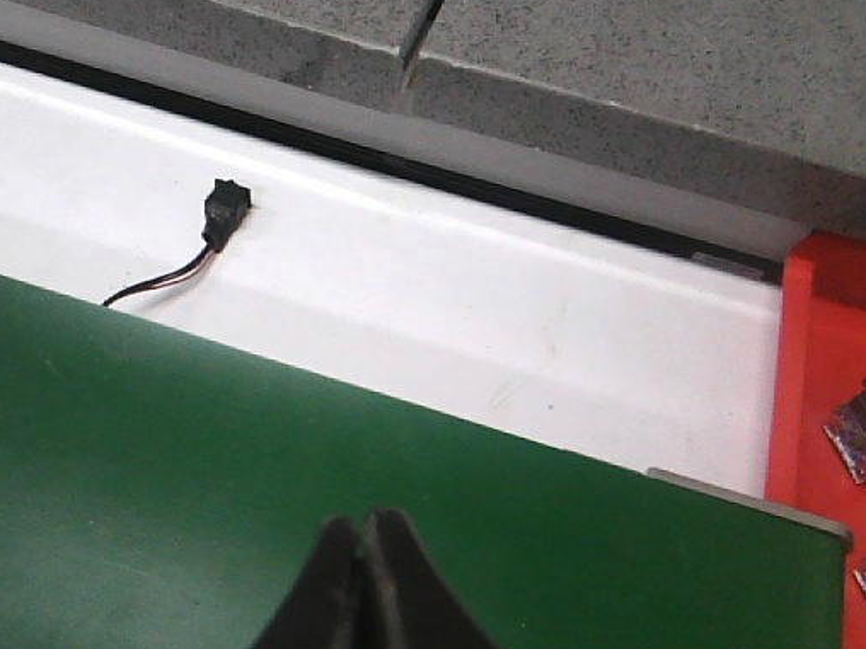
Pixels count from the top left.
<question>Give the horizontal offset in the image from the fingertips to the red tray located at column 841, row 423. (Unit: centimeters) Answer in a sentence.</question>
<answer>Laterally, the red tray located at column 841, row 423 lies away from the gripper tips by 22.5 cm right.</answer>
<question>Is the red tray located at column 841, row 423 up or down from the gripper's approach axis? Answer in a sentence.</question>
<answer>In the gripper's own frame, the vertical direction toward the red tray located at column 841, row 423 is down.</answer>
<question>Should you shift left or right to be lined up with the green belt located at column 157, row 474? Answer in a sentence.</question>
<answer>From the hand's current position, the green belt located at column 157, row 474 is to the left.</answer>
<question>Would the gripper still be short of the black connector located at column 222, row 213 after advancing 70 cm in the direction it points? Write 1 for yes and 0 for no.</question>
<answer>0</answer>
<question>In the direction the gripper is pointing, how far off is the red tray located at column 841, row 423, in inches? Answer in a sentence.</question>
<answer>Projected onto the approach axis, the distance from the fingertips to the red tray located at column 841, row 423 comes to 10.1 in.</answer>
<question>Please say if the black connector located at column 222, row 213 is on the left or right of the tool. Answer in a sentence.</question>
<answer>For alignment with the black connector located at column 222, row 213, the direction of travel is left.</answer>
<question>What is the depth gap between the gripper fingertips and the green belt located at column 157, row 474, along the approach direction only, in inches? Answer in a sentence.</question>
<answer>The gripper's remaining advance to be level with the green belt located at column 157, row 474 is 7.0 in.</answer>
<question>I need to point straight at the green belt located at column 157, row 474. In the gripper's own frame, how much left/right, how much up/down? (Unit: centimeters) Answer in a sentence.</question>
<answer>In gripper coordinates, pointing the fingers straight at the green belt located at column 157, row 474 calls for a shift of 7.7 cm left and 8.1 cm down.</answer>
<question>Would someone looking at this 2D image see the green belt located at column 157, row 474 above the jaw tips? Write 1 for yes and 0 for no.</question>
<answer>1.</answer>
